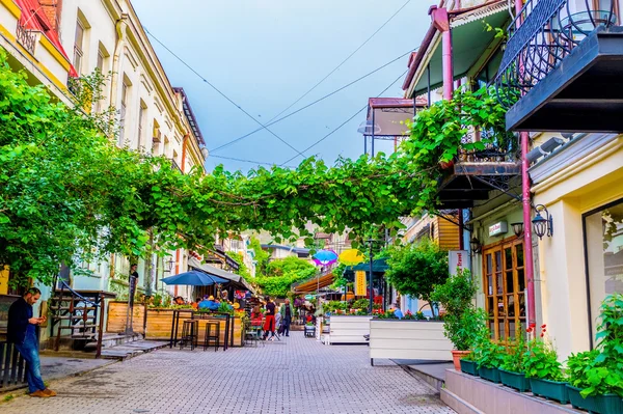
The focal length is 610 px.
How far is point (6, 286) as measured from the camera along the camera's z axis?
1153cm

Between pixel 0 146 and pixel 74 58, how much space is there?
831 centimetres

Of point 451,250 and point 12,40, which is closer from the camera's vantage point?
point 12,40

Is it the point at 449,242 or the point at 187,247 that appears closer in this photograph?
the point at 187,247

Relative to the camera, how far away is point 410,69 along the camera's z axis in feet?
46.1

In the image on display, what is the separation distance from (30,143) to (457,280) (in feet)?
25.1

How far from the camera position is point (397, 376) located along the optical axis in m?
12.3

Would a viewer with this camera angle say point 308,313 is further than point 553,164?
Yes

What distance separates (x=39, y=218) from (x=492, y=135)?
24.0 feet

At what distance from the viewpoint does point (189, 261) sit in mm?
31547

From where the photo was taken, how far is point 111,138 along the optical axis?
35.4ft

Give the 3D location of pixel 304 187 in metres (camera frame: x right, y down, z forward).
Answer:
(-0.12, -0.34, 10.50)

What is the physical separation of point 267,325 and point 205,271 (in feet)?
13.3

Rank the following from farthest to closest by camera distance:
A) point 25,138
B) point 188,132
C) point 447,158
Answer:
point 188,132 > point 447,158 > point 25,138

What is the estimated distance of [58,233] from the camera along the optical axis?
23.5 ft

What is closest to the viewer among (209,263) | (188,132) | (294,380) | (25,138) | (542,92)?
(542,92)

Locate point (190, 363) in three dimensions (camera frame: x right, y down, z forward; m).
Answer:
(-2.75, 3.56, 13.80)

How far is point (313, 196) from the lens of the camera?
10625 mm

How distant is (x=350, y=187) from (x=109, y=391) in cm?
507

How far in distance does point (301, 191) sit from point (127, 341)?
9.50m

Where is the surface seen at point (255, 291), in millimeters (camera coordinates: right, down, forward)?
(-4890, 7403, 53469)

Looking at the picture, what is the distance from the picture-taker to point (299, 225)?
440 inches

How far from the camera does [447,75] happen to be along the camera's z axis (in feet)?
36.4
